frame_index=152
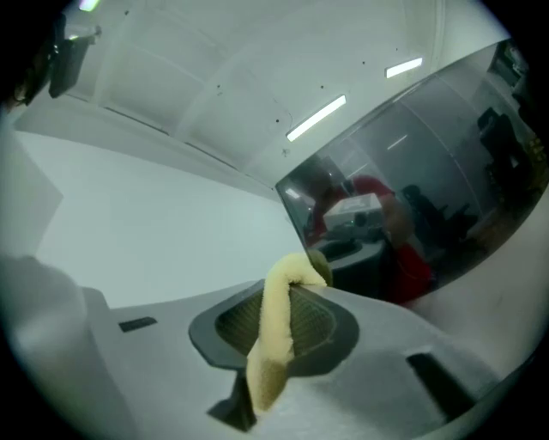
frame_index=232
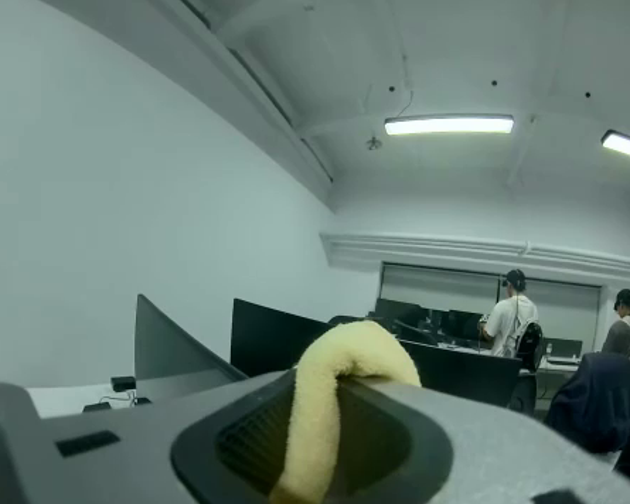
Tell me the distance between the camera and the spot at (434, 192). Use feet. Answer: 10
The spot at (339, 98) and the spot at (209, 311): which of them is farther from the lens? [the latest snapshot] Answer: spot at (339, 98)
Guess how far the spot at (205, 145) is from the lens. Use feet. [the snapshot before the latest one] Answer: 7
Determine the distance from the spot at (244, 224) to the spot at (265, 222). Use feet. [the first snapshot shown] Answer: 2
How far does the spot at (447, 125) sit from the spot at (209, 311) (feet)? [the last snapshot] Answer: 9
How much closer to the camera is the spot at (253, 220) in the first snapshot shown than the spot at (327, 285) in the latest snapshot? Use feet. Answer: 5
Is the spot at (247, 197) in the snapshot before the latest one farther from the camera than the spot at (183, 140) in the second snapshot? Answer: Yes
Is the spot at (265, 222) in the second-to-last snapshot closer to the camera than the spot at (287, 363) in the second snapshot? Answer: No
